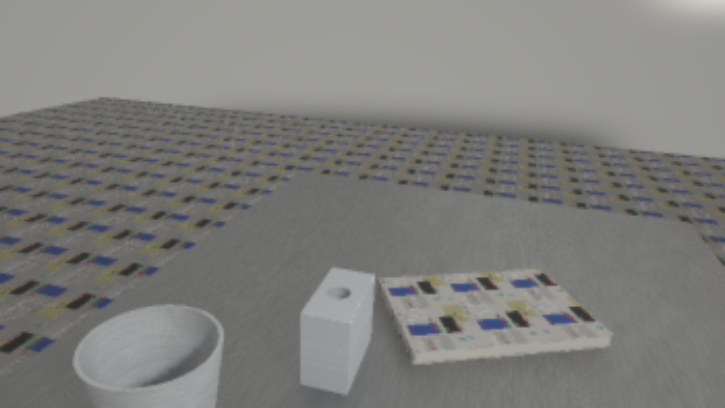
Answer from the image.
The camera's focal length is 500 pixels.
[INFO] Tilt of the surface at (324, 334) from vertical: 0 degrees
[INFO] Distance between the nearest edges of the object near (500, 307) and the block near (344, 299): 2.8 cm
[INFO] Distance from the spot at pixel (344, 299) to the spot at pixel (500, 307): 18.9 cm
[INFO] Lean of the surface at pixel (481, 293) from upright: 90 degrees
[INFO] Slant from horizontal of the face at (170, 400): 81 degrees
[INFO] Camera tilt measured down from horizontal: 21 degrees
